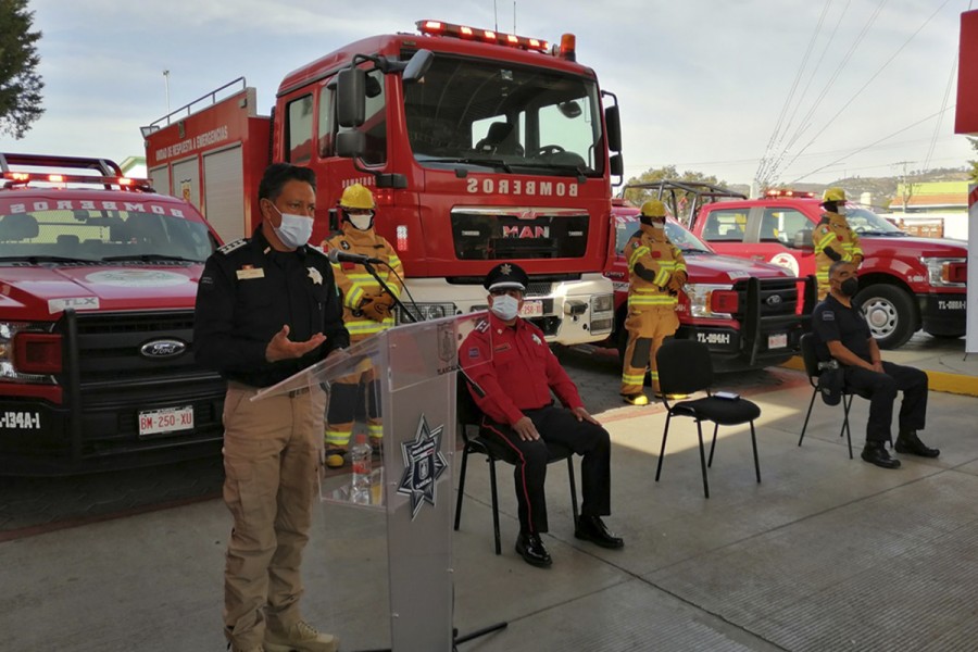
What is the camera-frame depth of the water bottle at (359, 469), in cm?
234.8
